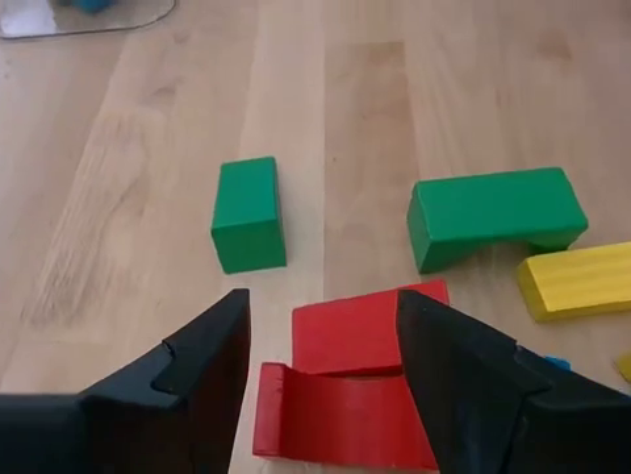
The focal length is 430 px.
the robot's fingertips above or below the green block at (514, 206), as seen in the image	Below.
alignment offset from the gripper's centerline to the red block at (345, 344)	Right by 1.3 cm, down by 3.9 cm.
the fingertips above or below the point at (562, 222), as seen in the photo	Below.
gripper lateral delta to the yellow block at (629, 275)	Right by 12.2 cm.
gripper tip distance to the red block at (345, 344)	6.1 cm.
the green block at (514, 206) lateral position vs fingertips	Right by 8.0 cm.
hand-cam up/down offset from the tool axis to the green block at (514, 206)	Up by 1.1 cm.
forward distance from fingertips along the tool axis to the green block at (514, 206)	6.5 cm.
